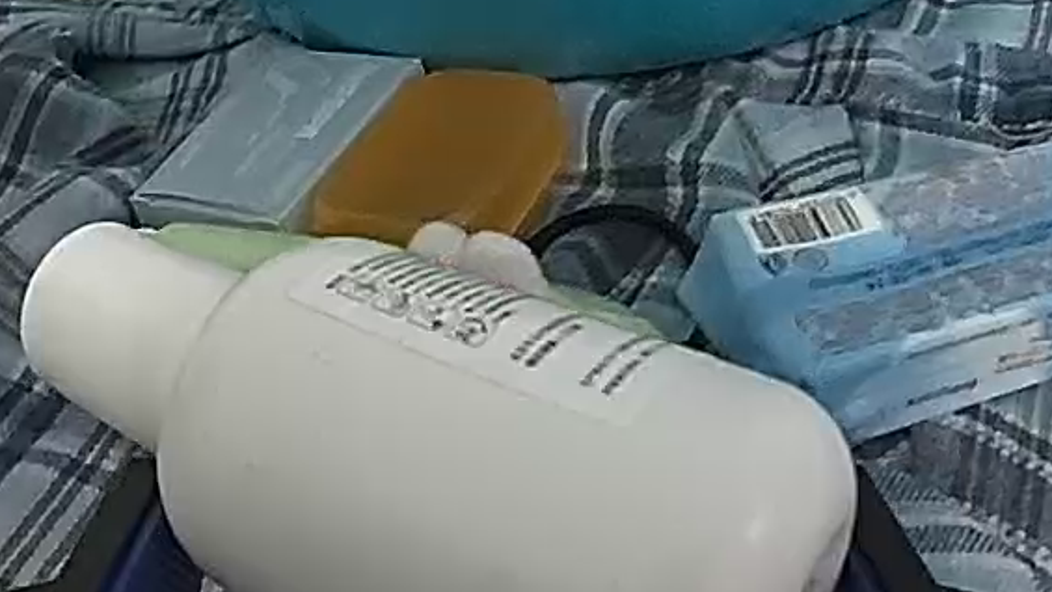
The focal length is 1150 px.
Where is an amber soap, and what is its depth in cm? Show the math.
Pixel: (453, 153)
Edges: (339, 159), (566, 159)
Span in pixels = 566 - 339 = 227 px
Physical span ≈ 4.8 cm
Depth = focal length × physical span / span in pixels = 1150 × 4.8 / 227 = 24.3 cm
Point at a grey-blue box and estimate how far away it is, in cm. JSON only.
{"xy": [276, 123], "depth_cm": 26.5}
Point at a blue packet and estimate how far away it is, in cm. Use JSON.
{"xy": [935, 274], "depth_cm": 17.8}
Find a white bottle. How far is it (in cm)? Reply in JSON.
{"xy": [468, 451], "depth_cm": 8.9}
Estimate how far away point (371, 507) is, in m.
0.091
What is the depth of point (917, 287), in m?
0.176
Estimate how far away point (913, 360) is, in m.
0.169
